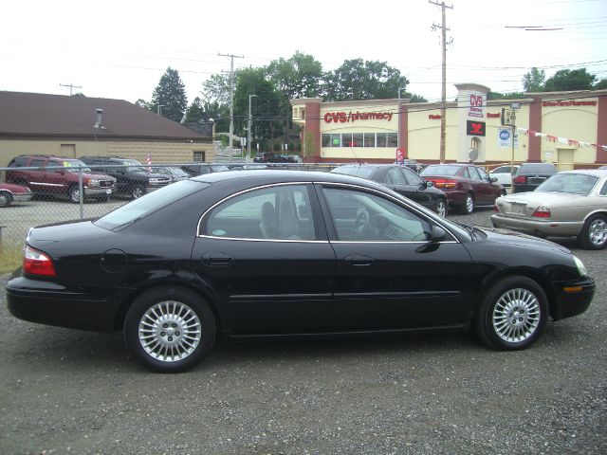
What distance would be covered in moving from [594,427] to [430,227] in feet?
6.45

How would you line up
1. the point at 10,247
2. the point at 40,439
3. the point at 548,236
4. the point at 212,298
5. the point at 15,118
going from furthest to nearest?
the point at 15,118 > the point at 548,236 > the point at 10,247 > the point at 212,298 > the point at 40,439

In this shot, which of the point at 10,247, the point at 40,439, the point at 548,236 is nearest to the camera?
the point at 40,439

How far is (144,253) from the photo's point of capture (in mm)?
4562

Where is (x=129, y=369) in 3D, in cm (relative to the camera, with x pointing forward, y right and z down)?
(479, -139, 113)

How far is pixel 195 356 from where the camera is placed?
4.69 meters

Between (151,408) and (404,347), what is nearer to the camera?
(151,408)

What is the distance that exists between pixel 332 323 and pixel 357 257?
0.58 metres

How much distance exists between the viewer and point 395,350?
534 cm

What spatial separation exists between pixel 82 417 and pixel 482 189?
15.7 m

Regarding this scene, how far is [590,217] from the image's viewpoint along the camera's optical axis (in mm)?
11117

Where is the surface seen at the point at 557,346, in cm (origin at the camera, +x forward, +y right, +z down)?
(548, 232, 109)

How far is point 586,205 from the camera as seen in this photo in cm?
1110

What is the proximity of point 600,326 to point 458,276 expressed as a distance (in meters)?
2.04

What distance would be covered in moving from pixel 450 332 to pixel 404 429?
1.58m

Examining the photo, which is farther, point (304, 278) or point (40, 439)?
point (304, 278)

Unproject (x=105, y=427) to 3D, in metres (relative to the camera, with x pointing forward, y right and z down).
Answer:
(3.80, -1.26, 1.27)

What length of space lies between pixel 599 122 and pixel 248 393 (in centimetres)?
4792

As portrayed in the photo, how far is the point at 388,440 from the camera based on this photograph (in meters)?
3.68

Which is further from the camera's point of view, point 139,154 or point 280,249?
point 139,154

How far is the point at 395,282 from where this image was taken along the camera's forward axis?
16.2 feet

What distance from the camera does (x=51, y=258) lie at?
14.9ft

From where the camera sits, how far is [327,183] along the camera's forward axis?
512 centimetres
